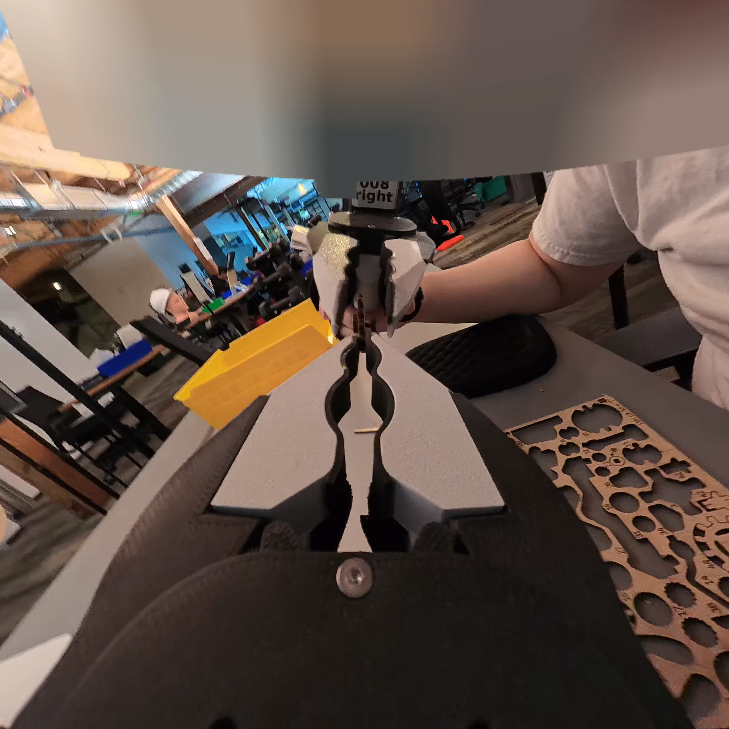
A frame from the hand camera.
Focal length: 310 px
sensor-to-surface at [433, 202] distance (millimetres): 2128
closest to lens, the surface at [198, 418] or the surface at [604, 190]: surface at [604, 190]
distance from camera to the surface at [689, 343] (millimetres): 376
